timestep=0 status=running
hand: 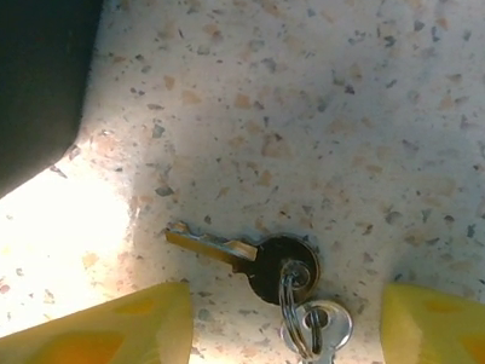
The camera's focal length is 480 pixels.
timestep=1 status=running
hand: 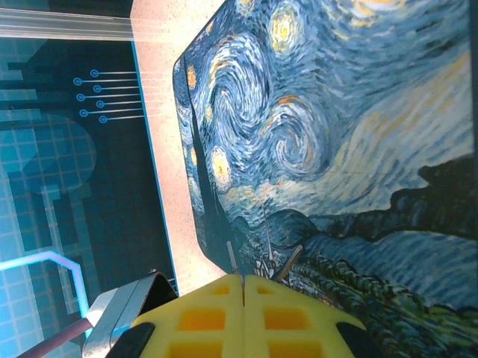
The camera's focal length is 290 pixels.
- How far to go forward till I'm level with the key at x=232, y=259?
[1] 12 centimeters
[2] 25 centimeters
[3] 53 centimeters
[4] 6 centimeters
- [4]
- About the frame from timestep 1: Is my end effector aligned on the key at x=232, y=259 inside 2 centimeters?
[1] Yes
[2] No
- [2]
